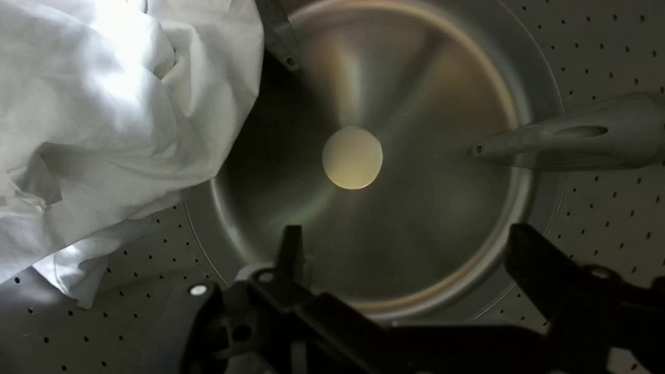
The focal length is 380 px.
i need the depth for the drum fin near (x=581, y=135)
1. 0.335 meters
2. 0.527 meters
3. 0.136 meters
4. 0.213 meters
1.

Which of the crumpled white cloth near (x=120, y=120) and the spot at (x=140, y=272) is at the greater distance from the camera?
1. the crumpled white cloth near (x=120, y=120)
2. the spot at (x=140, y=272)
2.

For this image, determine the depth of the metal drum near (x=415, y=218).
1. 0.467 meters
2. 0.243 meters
1.

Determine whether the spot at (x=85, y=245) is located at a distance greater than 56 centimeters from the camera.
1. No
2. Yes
1.

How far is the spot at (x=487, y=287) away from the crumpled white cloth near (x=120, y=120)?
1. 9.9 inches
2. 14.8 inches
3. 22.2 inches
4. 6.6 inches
2.

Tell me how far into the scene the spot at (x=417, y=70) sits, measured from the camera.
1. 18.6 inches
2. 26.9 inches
1.

